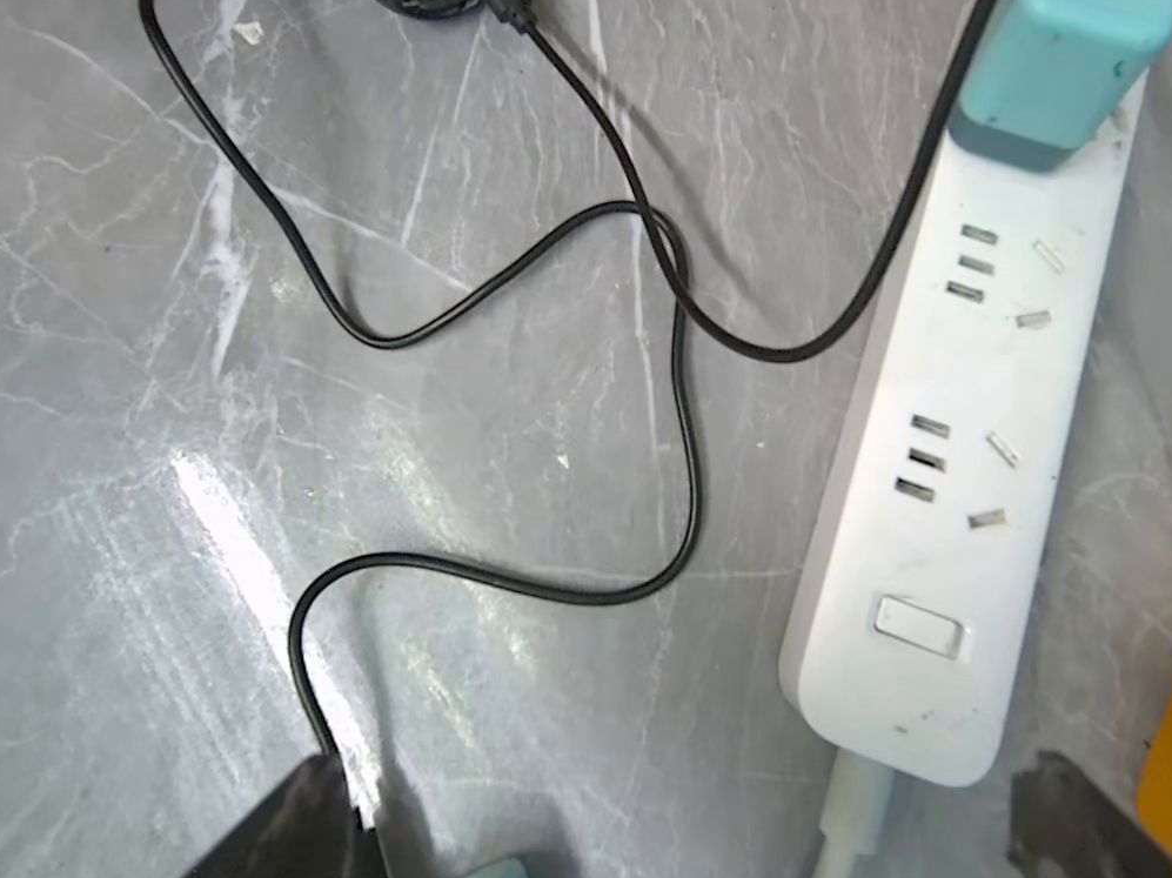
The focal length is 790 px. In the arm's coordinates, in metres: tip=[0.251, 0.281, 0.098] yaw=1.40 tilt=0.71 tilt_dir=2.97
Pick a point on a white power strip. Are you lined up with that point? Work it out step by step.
White power strip: at (909, 620)
Spot straight below the gripper: (688, 688)
Error right in the image ≈ 0.043 m
Error up in the image ≈ 0.016 m
Image right, in the arm's axes = (cos(yaw), sin(yaw)) = (cos(1.40), sin(1.40)) = (0.170, 0.985)
Image up, in the arm's axes = (-sin(yaw), cos(yaw)) = (-0.985, 0.170)
Move = error right × image right + error up × image up = 0.043 × (0.170, 0.985) + 0.016 × (-0.985, 0.170) = (-0.008, 0.045) m
Goal = tip + move = (0.251, 0.281) + (-0.008, 0.045) = (0.243, 0.326) m
Length of the move = √((-0.008)² + 0.045²) = 0.046 m
Lined up (within 0.02 m)? 0.046 ≥ 0.02, so no
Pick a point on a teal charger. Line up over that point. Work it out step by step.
Teal charger: at (1080, 32)
Spot straight below the gripper: (688, 688)
Error right in the image ≈ 0.064 m
Error up in the image ≈ 0.105 m
Image right, in the arm's axes = (cos(yaw), sin(yaw)) = (cos(1.40), sin(1.40)) = (0.170, 0.985)
Image up, in the arm's axes = (-sin(yaw), cos(yaw)) = (-0.985, 0.170)
Move = error right × image right + error up × image up = 0.064 × (0.170, 0.985) + 0.105 × (-0.985, 0.170) = (-0.093, 0.081) m
Goal = tip + move = (0.251, 0.281) + (-0.093, 0.081) = (0.158, 0.362) m
Length of the move = √((-0.093)² + 0.081²) = 0.123 m
Already lined up (within 0.02 m)? 0.123 ≥ 0.02, so no
